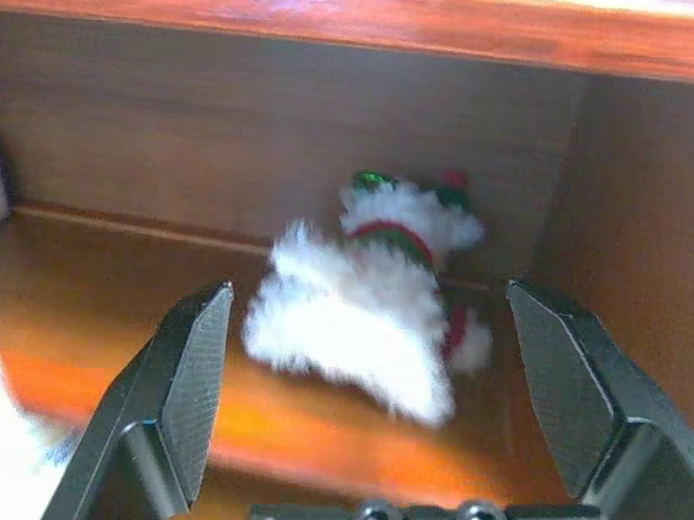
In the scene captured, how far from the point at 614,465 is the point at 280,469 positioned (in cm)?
15.6

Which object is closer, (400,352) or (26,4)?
(26,4)

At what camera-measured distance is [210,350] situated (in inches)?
3.71

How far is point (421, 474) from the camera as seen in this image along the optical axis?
204 mm

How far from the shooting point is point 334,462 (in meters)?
0.205

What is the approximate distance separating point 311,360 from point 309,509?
0.550 feet

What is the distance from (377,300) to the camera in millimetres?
215

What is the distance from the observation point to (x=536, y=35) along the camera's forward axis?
0.098 m

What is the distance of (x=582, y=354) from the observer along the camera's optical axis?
8.2 cm

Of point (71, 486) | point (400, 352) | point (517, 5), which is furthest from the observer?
point (400, 352)

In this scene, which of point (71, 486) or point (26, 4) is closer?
point (71, 486)

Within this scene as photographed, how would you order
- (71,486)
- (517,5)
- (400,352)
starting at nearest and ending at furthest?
(71,486)
(517,5)
(400,352)

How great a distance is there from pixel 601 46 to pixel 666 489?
0.081 m

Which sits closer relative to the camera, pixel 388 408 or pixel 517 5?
pixel 517 5

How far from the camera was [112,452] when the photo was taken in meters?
0.063

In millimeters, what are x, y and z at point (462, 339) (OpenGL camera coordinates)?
(65, -45, -271)

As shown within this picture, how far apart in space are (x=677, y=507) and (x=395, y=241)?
0.194 meters

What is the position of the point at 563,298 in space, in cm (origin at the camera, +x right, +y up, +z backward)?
(4.5, -0.8, -10.1)

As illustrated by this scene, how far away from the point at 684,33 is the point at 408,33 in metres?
0.053

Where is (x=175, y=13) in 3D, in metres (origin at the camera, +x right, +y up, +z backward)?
(-0.040, 0.058, -0.112)

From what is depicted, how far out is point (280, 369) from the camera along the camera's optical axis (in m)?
0.242

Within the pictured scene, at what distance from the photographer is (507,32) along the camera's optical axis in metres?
0.099
